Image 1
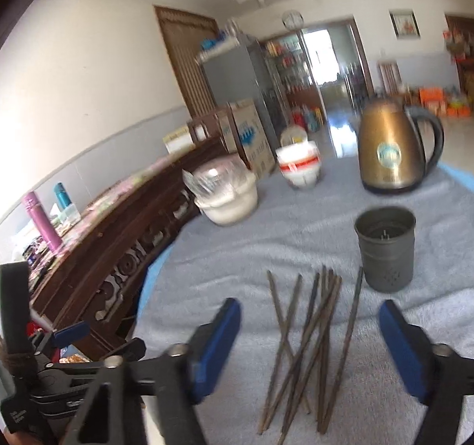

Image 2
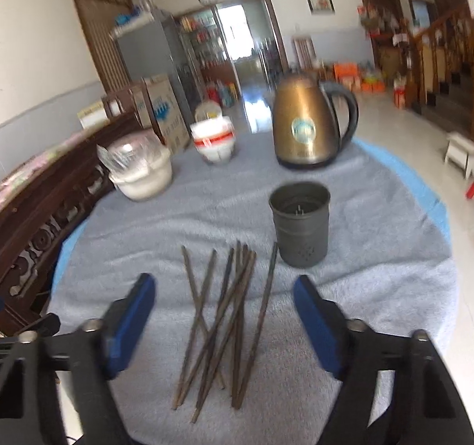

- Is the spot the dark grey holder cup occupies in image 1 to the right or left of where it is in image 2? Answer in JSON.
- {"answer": "right"}
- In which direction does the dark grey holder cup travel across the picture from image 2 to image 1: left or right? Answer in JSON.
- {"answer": "right"}
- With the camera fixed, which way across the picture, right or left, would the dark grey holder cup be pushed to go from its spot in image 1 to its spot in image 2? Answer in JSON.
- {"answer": "left"}
